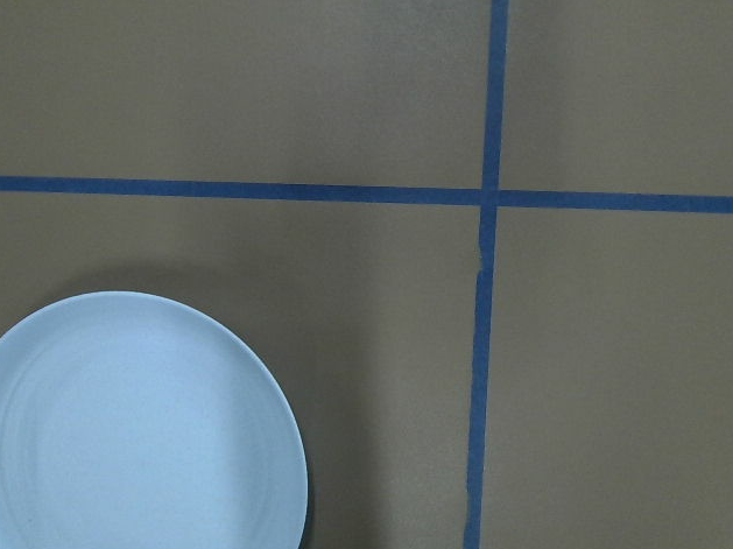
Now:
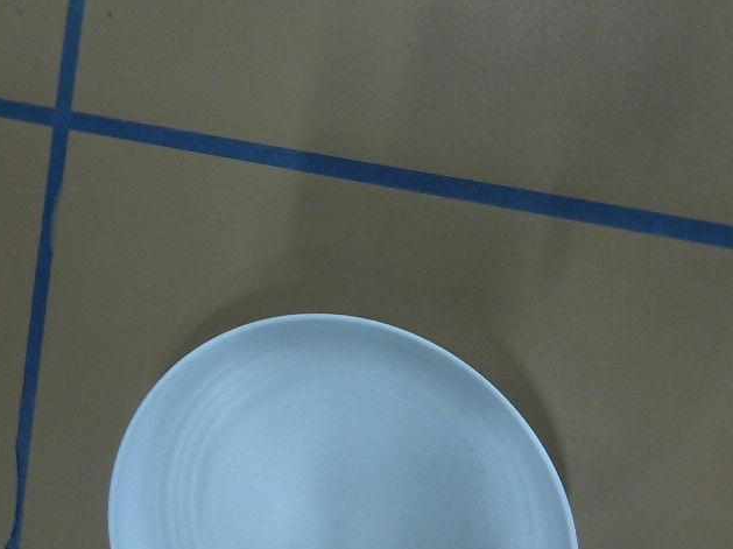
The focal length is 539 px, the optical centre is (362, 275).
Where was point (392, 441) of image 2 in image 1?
[173, 389]
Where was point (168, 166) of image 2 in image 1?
out of view
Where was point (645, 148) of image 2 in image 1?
[317, 141]
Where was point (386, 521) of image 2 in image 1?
[178, 454]
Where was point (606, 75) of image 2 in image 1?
[282, 93]
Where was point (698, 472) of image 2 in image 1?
[399, 371]
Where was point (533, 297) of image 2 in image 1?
[261, 261]
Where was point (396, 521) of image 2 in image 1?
[186, 452]
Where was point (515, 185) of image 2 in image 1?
[234, 180]
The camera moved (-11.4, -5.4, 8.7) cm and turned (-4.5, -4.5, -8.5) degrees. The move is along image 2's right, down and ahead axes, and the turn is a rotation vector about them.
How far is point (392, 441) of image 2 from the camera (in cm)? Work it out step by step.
Match in image 1: (173, 389)
Lens distortion: small
Corrected for the turn = (173, 389) rotated by (4.5, 4.5, 8.5) degrees = (210, 318)
Shift in x = 210 - 392 = -182 px
Pixels from centre = 210 - 362 = -152 px
Depth = (focal length · move right - pixels from centre · move ahead) / shift = (539 · (-11.4) - (-152) · 8.7) / (-182) = (-6144.6 - (-1322.4)) / (-182) = -4822.2 / (-182) = 26.5 cm
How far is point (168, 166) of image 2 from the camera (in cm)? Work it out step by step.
Match in image 1: out of view, so can't triangulate
Estimated depth ≈ 28.2 cm
